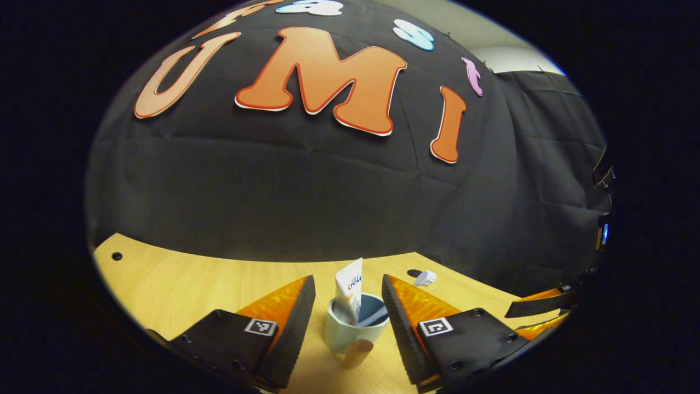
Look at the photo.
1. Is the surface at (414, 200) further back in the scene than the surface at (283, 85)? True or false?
true
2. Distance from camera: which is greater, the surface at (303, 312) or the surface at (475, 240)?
surface at (475, 240)
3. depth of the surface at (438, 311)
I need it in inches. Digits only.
2.9
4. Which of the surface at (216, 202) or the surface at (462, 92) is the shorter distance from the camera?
surface at (216, 202)
